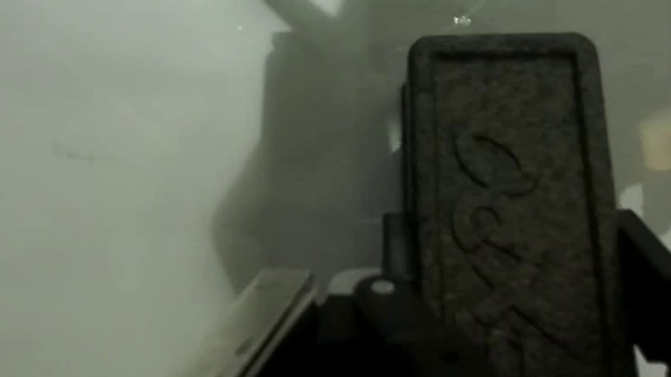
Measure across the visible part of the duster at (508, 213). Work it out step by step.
Real size ≈ 5.1 cm
Edge pixels: (407, 226), (615, 201)
Size in the image = √((615 − 407)² + (226 − 201)²) = 209 px
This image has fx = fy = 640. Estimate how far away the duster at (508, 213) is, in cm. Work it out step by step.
Depth = focal length × real size / size in the image = 640 × 5.1 / 209 = 15.6 cm
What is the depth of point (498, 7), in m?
0.20
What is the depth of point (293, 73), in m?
0.20
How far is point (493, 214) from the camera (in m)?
0.15
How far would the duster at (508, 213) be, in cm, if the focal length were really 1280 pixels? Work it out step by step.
Depth = focal length × real size / size in the image = 1280 × 5.1 / 209 = 31.2 cm
